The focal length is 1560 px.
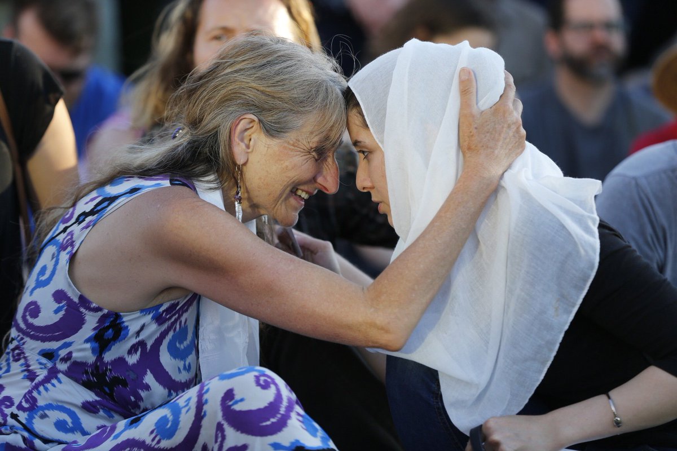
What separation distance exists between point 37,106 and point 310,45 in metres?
1.07

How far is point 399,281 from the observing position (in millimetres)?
3609

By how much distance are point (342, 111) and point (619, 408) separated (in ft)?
3.74

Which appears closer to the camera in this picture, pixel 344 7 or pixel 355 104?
pixel 355 104

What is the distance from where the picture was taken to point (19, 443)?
3.62 meters

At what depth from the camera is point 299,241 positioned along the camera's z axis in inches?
199

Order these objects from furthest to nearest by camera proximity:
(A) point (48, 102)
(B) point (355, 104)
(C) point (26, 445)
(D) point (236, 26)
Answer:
(D) point (236, 26) → (A) point (48, 102) → (B) point (355, 104) → (C) point (26, 445)

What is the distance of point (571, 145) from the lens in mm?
10297

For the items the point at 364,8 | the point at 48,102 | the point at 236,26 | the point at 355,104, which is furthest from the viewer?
the point at 364,8

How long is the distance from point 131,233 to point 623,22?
801 centimetres

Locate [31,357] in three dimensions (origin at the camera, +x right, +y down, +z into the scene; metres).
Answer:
(-0.77, 0.33, 3.89)

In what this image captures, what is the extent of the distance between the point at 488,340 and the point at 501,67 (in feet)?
2.28

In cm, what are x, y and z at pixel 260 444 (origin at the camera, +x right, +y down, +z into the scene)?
(-16, 46, 328)

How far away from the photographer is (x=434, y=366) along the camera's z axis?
3.95 metres

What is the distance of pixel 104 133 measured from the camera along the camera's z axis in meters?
7.30

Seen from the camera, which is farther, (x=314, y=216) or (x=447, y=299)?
(x=314, y=216)

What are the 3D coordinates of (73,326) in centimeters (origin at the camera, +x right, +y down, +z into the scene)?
(-65, 25, 380)

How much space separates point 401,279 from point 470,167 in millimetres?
356

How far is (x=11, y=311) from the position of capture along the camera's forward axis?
491 centimetres

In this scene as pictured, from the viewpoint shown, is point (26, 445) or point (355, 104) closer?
point (26, 445)

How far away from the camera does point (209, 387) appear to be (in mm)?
3492

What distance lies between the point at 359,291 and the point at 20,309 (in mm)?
929

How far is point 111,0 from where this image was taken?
12.1 metres
